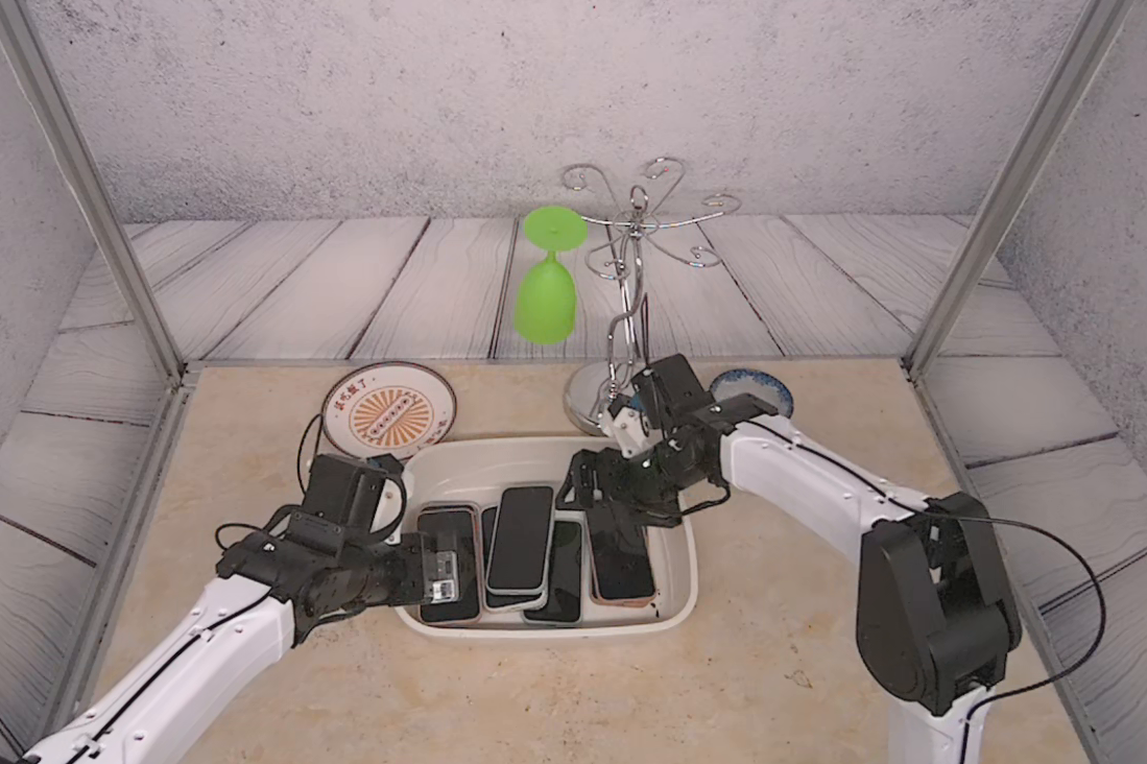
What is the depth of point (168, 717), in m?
0.47
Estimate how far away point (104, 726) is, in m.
0.46
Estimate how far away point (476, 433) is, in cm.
114.4
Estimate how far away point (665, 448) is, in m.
0.81
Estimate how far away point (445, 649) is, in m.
0.93
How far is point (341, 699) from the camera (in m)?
0.90
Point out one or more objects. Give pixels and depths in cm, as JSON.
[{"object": "green plastic wine glass", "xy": [545, 312], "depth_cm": 99.7}]
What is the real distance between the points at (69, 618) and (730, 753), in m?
0.81
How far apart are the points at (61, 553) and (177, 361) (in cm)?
38.8
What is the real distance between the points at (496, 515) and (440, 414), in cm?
21.6
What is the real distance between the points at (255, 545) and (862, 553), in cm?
44.2
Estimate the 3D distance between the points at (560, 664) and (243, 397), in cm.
64.1
